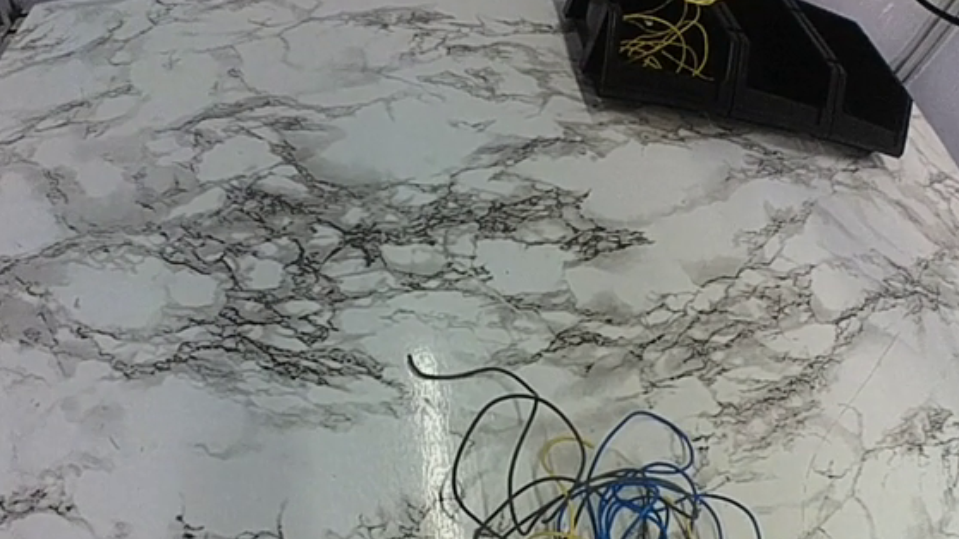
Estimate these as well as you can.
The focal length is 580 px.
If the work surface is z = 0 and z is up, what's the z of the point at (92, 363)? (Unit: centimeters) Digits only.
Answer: 0.0
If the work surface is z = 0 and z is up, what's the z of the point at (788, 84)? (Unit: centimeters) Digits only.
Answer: 2.8
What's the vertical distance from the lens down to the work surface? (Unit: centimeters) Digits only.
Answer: 29.2
